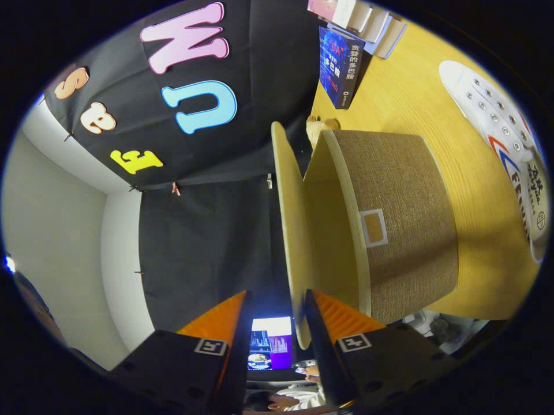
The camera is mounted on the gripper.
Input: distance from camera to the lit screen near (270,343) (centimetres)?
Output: Approximately 79.6 cm
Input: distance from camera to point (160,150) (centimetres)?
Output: Approximately 91.3 cm
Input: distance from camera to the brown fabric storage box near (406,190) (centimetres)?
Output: Approximately 18.1 cm
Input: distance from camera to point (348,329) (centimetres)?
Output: Approximately 7.5 cm
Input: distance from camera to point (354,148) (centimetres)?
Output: Approximately 19.2 cm
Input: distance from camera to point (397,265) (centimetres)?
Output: Approximately 15.8 cm
